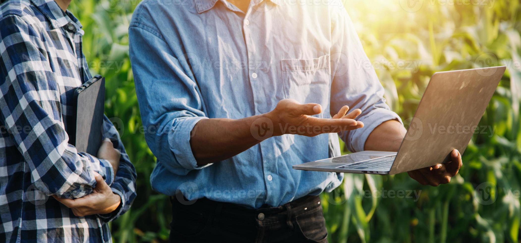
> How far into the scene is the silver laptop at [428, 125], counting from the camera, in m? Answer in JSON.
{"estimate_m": 1.111}
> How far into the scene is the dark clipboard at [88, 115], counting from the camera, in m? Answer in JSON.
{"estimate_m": 1.310}
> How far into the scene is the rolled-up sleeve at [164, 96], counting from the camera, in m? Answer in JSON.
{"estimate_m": 1.275}
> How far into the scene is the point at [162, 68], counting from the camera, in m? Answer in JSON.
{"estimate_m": 1.304}
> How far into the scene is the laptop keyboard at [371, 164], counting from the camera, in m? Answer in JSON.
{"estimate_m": 1.170}
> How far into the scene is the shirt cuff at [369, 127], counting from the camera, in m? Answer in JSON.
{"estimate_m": 1.365}
